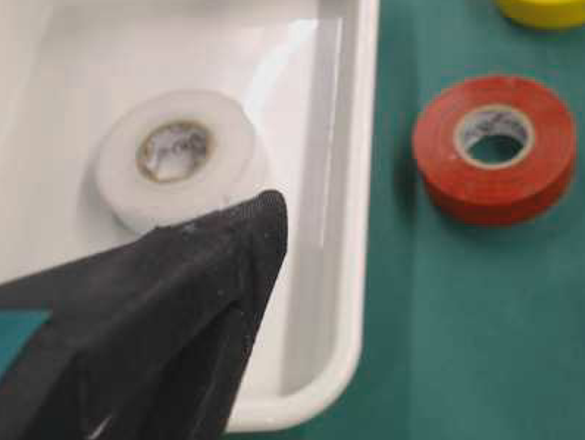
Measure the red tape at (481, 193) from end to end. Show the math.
Actual size: about 7.3 cm
Edges: (413, 150), (575, 150)
Size in pixels = 575 - 413 = 162 px
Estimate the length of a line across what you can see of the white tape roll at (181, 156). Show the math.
Actual size: about 7.6 cm
Edges: (98, 183), (254, 131)
Size in pixels = sqrt((254 - 98)^2 + (183 - 131)^2) = 164 px
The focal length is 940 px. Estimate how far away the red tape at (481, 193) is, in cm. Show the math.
Distance from the camera = focal length * actual size / size in pixels = 940 * 7.3 / 162 = 42.4 cm
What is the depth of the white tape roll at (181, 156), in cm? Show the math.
Distance from the camera = focal length * actual size / size in pixels = 940 * 7.6 / 164 = 43.6 cm
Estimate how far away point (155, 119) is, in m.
0.45
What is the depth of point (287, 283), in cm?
41.5
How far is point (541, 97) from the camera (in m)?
0.44
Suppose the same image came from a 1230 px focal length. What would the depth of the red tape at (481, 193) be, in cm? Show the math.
Distance from the camera = focal length * actual size / size in pixels = 1230 * 7.3 / 162 = 55.4 cm
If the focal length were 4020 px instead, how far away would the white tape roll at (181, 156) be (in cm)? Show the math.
Distance from the camera = focal length * actual size / size in pixels = 4020 * 7.6 / 164 = 186.3 cm
